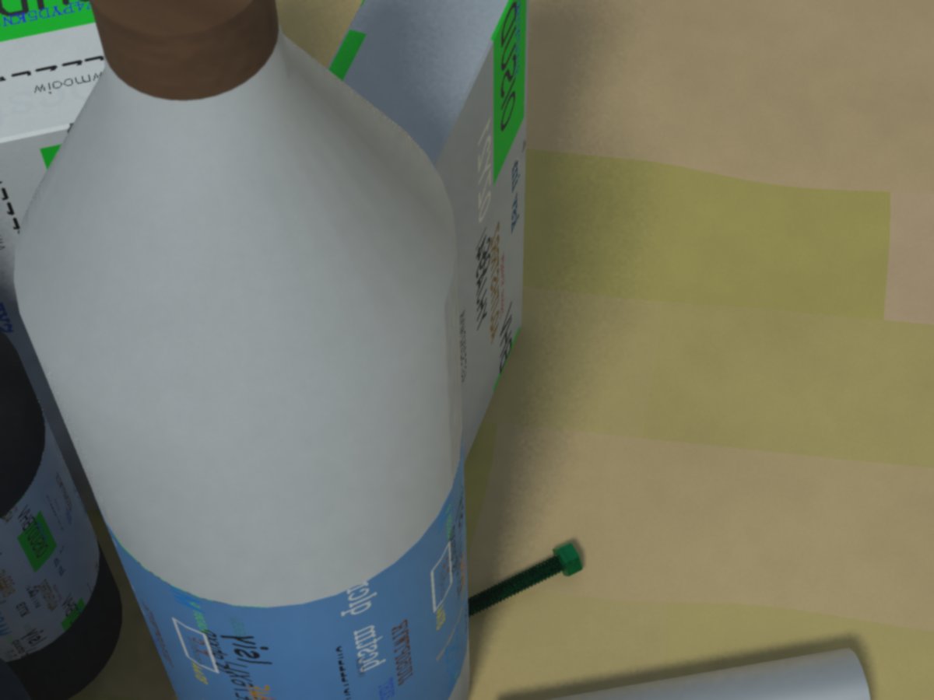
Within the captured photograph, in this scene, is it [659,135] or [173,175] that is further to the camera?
[659,135]

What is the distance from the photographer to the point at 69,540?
1.643 ft

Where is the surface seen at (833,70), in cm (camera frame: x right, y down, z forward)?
(13.9, -10.6, 68.3)

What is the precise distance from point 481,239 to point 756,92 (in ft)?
0.666

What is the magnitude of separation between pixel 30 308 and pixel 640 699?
249mm

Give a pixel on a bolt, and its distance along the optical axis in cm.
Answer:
(528, 578), 56.6 cm

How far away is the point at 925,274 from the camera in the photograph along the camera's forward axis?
2.077 ft

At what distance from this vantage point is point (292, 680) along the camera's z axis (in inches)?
17.27

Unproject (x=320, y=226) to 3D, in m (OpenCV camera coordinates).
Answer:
(-0.026, -0.022, 0.323)

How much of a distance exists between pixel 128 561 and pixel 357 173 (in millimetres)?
134

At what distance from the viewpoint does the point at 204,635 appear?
424 millimetres

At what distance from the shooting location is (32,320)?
347 mm

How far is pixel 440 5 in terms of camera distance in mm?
465

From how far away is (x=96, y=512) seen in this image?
1.929ft

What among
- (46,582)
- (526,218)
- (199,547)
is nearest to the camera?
(199,547)

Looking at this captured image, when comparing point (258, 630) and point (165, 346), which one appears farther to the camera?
point (258, 630)

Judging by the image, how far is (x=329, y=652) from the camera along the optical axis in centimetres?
42.8
